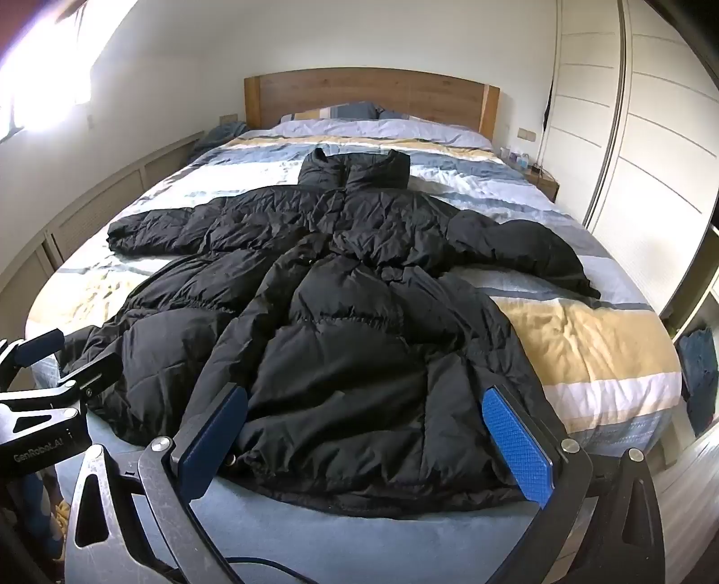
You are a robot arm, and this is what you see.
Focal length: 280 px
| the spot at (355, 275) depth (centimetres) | 35.8 |
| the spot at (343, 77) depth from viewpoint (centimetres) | 143.4 |
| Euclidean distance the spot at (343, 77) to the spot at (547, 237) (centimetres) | 182.9 |
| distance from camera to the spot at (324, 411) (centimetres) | 22.3 |
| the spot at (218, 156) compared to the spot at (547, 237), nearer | spot at (547, 237) |
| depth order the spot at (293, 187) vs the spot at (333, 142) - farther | spot at (333, 142) |
